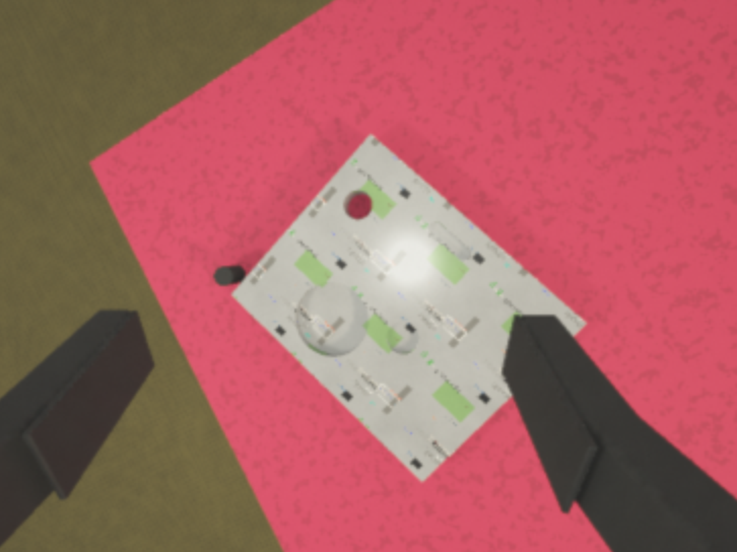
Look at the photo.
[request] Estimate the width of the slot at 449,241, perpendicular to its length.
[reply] 9 mm
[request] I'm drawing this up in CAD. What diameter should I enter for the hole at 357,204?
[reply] 20 mm
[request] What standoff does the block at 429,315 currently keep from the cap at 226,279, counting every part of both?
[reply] 5 mm
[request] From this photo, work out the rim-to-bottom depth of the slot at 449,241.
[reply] 4 mm
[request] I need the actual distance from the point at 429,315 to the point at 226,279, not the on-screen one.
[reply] 140 mm
